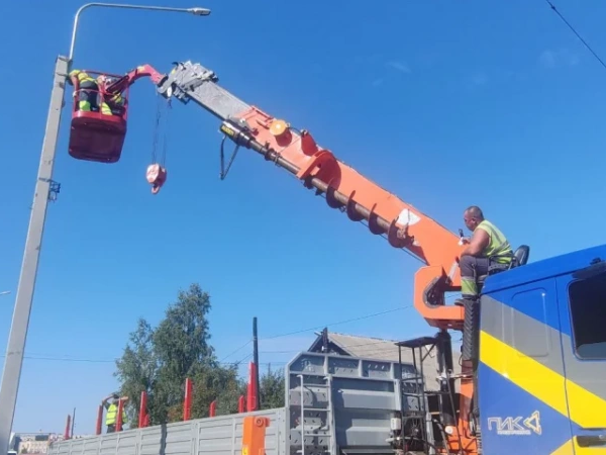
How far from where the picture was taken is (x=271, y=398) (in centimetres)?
3316

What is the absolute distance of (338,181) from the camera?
841 centimetres

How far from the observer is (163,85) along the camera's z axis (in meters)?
10.7

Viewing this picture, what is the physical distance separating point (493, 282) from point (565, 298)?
0.80 metres

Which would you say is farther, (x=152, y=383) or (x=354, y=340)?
(x=152, y=383)

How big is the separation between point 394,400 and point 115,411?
23.6 feet

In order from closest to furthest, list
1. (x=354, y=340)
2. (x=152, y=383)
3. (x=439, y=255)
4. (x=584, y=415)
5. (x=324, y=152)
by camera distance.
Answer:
(x=584, y=415)
(x=439, y=255)
(x=324, y=152)
(x=354, y=340)
(x=152, y=383)

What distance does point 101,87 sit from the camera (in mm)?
8322

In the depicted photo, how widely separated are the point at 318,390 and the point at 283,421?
54 centimetres

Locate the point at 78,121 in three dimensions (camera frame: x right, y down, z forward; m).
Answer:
(-2.83, -1.33, 7.98)

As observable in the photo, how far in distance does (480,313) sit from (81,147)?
5.67m

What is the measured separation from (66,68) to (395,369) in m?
5.07

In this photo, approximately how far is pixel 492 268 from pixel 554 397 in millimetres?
1638

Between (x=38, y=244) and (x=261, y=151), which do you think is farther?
(x=261, y=151)

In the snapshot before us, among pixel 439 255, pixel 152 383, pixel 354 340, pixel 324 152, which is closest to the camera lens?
pixel 439 255

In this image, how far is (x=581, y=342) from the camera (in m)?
4.39

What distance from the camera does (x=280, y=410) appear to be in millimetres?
6400

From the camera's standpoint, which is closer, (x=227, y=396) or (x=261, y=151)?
(x=261, y=151)

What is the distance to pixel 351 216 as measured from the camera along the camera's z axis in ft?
27.5

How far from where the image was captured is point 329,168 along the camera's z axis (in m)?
8.50

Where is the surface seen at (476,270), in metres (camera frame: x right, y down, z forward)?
(1.61, 0.40, 5.82)

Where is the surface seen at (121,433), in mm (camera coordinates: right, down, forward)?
(-2838, 3219, 9927)

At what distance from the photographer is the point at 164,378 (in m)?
40.7
